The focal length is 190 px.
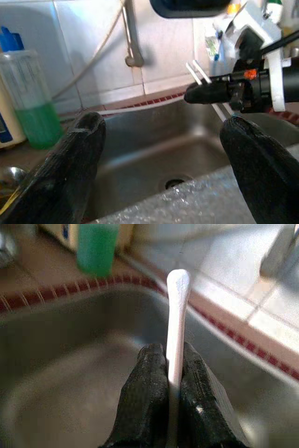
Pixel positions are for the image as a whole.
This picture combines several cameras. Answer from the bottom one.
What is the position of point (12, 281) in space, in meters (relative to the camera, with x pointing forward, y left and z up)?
(0.238, 0.175, 0.067)

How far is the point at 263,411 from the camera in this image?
1.043 feet

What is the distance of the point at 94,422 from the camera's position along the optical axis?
30.8 centimetres

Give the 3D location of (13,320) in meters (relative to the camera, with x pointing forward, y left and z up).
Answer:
(0.230, 0.167, 0.016)

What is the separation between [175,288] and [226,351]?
10.92 inches

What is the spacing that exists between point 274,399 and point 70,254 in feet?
1.408

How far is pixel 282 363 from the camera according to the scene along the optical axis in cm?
31.2

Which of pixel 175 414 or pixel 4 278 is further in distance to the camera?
pixel 4 278

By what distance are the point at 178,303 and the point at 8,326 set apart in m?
0.235

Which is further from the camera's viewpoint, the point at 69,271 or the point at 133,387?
the point at 69,271

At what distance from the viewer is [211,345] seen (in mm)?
341

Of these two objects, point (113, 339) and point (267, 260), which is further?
point (113, 339)

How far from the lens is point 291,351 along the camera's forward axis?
1.145 ft

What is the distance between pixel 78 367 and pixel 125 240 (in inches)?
12.24

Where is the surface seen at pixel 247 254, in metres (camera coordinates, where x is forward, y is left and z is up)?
(0.335, -0.179, 0.143)

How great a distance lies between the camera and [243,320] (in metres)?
0.382

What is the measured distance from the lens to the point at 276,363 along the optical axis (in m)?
0.306

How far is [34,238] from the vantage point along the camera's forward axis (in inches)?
13.18

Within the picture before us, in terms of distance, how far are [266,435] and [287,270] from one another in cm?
27.9

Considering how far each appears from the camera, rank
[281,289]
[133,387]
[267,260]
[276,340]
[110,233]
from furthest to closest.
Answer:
[276,340] → [281,289] → [110,233] → [267,260] → [133,387]

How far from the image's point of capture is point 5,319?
22.1 centimetres

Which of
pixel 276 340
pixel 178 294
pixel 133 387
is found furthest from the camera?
pixel 276 340

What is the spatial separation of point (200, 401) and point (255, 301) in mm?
366
